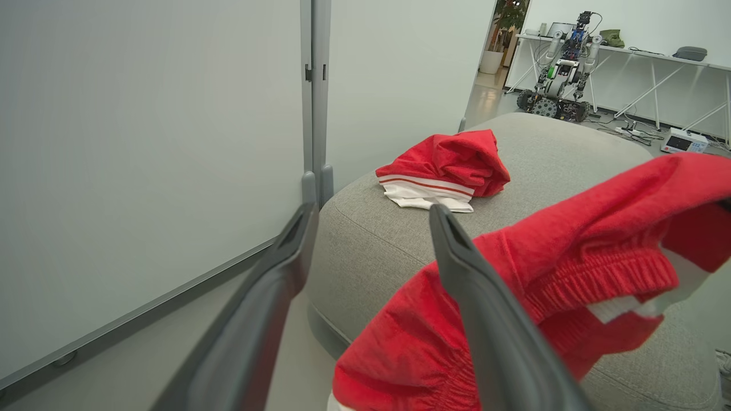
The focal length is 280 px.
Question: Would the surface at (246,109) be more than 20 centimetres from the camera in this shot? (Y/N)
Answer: Y

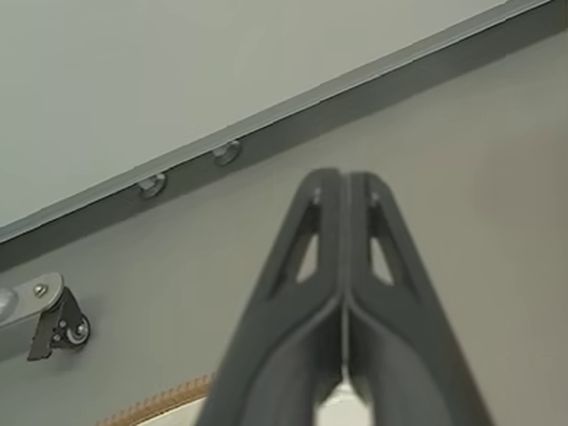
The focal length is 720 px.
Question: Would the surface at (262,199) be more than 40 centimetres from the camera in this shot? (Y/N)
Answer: Y

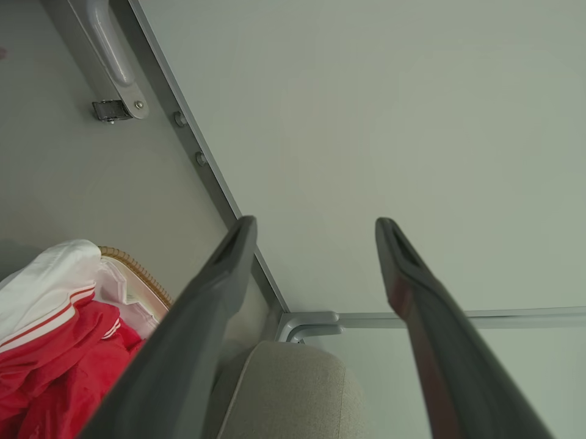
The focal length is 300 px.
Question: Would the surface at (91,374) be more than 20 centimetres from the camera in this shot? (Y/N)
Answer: Y

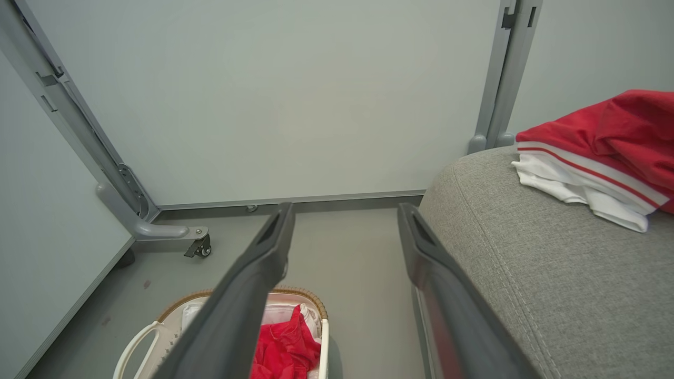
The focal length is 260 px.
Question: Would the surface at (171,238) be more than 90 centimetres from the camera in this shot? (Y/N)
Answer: N

